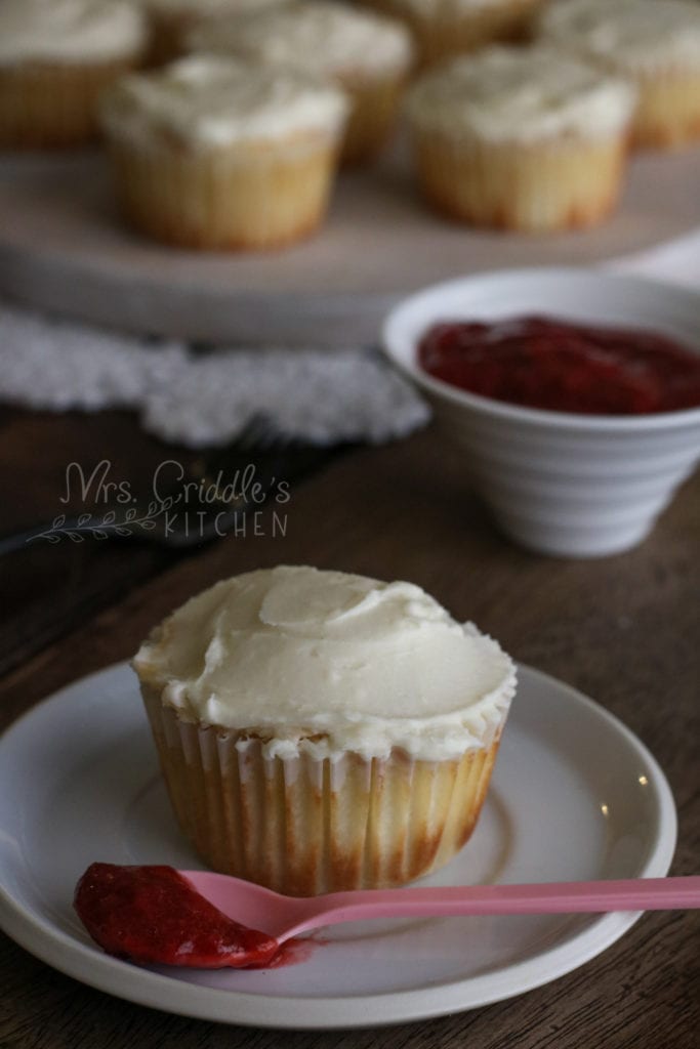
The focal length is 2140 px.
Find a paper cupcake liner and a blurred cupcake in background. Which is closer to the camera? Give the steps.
Paper cupcake liner: pixel (315, 807), depth ≈ 38.2 cm
Blurred cupcake in background: pixel (223, 152), depth ≈ 68.7 cm
Compare the depths: 38.2 < 68.7
Closer to the camera: paper cupcake liner
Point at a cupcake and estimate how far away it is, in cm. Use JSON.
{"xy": [322, 727], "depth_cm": 37.3}
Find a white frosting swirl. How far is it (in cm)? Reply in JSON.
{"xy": [332, 666], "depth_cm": 38.1}
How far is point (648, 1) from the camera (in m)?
0.858
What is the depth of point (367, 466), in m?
0.585
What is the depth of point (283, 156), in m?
0.696
